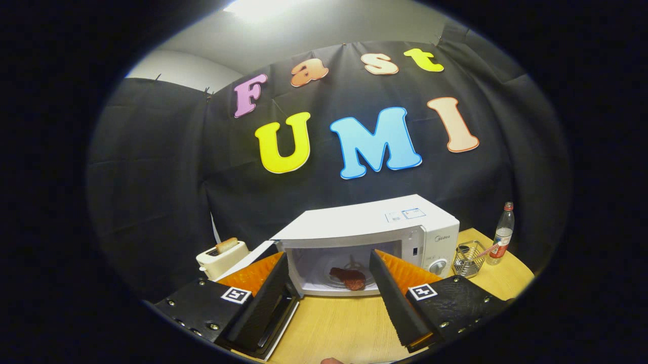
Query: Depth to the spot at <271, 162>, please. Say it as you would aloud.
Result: seventy-six centimetres
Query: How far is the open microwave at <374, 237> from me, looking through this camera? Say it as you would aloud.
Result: twenty-six centimetres
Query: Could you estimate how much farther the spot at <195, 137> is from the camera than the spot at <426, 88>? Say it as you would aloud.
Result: twenty centimetres
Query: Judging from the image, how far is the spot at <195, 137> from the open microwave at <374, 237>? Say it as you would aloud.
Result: one hundred thirteen centimetres
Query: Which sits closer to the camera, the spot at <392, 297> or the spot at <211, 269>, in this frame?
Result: the spot at <392, 297>
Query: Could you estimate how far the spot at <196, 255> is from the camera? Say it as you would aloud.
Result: sixty-one centimetres
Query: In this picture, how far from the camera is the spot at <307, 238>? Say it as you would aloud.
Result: twenty-nine centimetres
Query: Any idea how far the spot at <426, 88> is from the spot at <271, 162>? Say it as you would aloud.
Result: eighty-six centimetres
